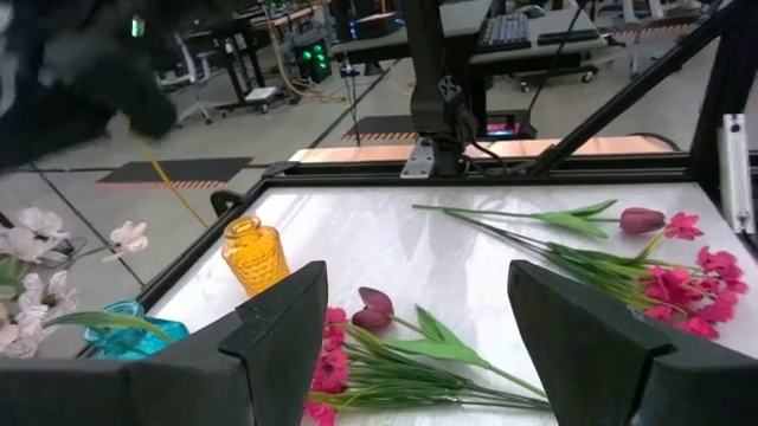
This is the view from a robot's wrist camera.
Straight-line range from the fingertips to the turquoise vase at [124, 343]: 335 millimeters.
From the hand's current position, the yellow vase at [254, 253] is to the left.
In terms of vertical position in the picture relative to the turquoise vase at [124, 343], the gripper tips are further up.
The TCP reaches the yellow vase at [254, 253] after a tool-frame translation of 172 millimeters left, 153 millimeters down and 340 millimeters forward.
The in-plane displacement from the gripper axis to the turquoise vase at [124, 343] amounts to 235 millimeters left and 161 millimeters down.
